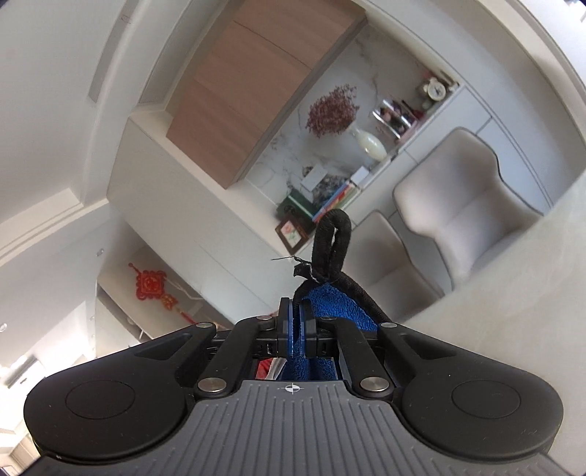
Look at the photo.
Find the depth of the surface at (89, 124).
Answer:
1.21 m
Estimate depth: the surface at (415, 185).
Answer:
0.95 m
Could you estimate how far the surface at (296, 140) is from the camera?
Answer:
1.51 m
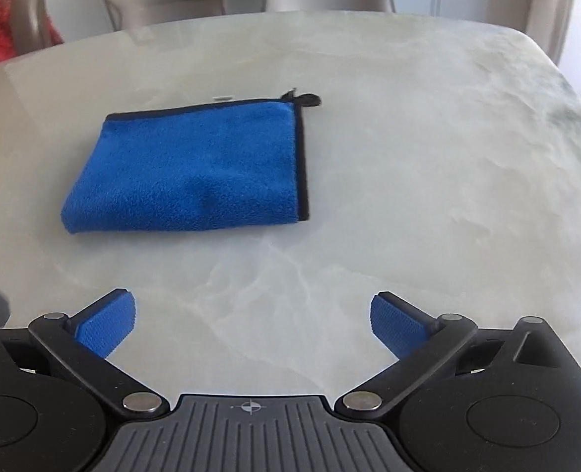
Find the depth of the surface at (372, 438).
Answer:
0.05 m
Estimate depth: the surface at (69, 18).
Answer:
1.14 m
Could you estimate how far the surface at (277, 75) is from the camera?
Answer:
0.40 m
